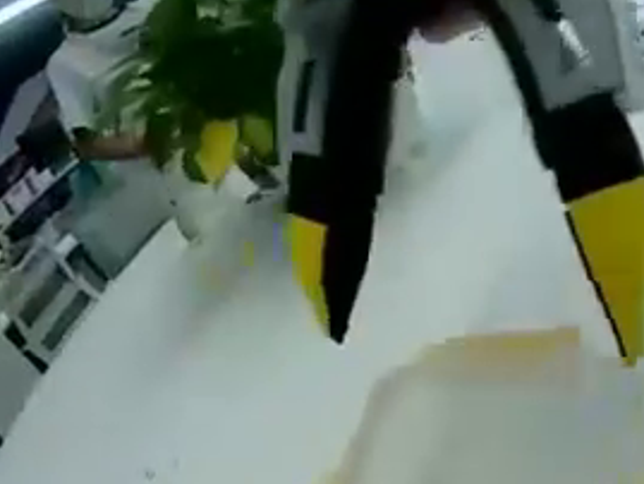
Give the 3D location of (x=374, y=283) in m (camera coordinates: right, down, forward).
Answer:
(0.042, 0.034, 0.406)

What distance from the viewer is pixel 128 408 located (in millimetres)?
492

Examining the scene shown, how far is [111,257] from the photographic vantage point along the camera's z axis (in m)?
2.30

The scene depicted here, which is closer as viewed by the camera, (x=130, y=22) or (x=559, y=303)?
(x=559, y=303)

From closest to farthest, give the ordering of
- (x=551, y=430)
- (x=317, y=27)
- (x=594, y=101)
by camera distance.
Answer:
(x=594, y=101) < (x=317, y=27) < (x=551, y=430)

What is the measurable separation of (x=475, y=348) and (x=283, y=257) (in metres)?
0.31

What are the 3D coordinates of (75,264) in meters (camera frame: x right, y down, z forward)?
(-1.419, 0.034, 2.653)

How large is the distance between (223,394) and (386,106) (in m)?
0.30

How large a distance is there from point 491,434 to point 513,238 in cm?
17.6

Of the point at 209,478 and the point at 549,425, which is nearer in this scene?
the point at 549,425

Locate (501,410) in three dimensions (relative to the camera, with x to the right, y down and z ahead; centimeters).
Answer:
(9.1, 8.6, 23.6)

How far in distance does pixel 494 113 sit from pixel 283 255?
0.32 m

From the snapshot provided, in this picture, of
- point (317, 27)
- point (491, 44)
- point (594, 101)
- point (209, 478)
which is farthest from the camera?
point (491, 44)

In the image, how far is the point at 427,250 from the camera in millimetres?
407

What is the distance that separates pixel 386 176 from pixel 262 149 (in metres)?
0.16

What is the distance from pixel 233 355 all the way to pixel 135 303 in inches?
15.98

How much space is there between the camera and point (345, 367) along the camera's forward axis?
0.34 metres

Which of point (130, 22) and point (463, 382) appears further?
point (130, 22)

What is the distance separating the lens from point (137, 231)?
2416 mm

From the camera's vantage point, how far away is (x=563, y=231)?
0.34 meters

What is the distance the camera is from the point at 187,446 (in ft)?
1.21

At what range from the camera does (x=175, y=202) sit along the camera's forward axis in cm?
76.9

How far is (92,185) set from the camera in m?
3.51
